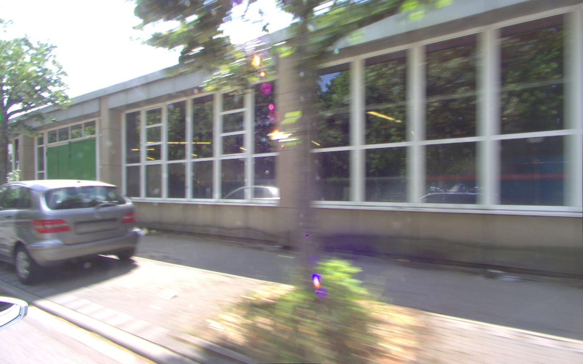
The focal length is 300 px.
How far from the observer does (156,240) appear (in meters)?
8.13

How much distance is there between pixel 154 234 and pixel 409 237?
7220 millimetres

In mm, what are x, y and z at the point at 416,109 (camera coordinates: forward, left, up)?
(5747, -2399, 1438)

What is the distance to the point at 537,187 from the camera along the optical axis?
16.3ft

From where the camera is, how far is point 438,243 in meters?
5.39

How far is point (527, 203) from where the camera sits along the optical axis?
16.3ft

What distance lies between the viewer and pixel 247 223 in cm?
773

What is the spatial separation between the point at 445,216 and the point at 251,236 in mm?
4507

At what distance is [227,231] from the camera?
812cm

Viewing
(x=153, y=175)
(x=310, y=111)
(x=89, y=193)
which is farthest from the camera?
(x=153, y=175)

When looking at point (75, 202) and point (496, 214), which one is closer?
point (496, 214)

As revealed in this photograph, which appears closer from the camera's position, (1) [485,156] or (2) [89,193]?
(1) [485,156]

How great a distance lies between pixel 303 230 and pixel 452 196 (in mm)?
3071

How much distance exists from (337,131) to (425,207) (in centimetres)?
1970

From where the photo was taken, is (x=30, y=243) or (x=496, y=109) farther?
(x=496, y=109)

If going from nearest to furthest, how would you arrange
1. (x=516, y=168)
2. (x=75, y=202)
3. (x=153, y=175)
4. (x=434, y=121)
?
1. (x=516, y=168)
2. (x=75, y=202)
3. (x=153, y=175)
4. (x=434, y=121)

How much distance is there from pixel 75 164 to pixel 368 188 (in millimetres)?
12608

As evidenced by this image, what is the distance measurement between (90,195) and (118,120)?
5.13 metres

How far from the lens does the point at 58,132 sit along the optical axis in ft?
44.7

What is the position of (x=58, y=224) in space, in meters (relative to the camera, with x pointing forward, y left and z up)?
(4.72, 3.69, -0.55)

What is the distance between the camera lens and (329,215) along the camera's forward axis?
21.3 feet

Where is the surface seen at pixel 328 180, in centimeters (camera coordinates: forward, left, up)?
(752, -93, 16)

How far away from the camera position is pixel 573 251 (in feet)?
14.6
